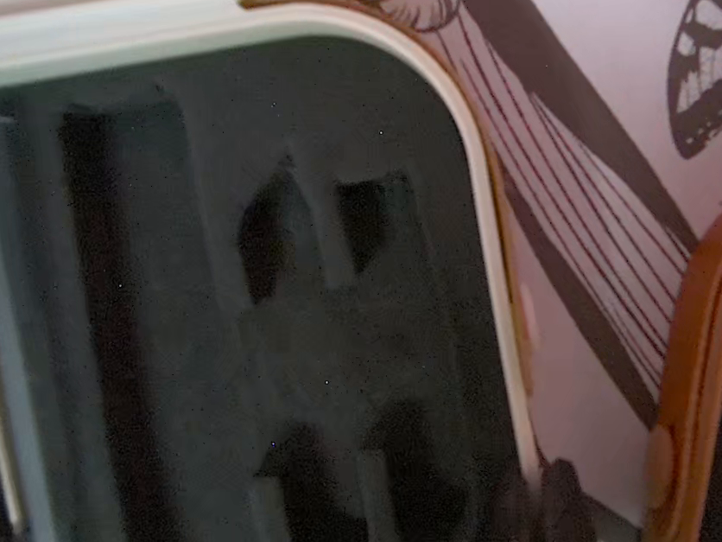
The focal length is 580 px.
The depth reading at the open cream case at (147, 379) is 11.3 cm.
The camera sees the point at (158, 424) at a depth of 11.4 cm.
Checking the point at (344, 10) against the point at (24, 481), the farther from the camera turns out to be the point at (24, 481).
